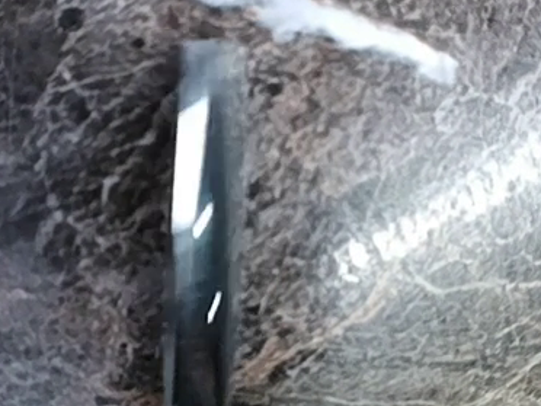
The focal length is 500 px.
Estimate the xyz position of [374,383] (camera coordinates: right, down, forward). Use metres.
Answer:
(0.021, 0.034, 0.090)

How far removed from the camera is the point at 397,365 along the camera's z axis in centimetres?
8.9

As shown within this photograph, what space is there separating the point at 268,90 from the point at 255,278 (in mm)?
29

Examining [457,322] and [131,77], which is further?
[457,322]

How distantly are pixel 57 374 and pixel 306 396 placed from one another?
4.6 cm

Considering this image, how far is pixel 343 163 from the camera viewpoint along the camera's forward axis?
0.239 feet

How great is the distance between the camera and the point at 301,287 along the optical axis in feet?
0.260

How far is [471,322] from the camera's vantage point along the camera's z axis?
88mm

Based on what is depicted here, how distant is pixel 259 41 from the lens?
0.065 m

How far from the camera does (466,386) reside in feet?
0.311

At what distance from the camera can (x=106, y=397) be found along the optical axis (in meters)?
0.082

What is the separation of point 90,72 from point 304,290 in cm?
4.6

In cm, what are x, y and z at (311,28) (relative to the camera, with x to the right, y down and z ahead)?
(0.6, -2.3, 6.5)

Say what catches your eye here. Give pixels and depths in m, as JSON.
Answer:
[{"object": "slim dark stick", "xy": [202, 248], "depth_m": 0.071}]

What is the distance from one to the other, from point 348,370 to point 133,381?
0.039 metres

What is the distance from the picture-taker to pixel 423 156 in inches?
2.93

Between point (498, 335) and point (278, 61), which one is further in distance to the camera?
point (498, 335)

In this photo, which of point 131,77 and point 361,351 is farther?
point 361,351
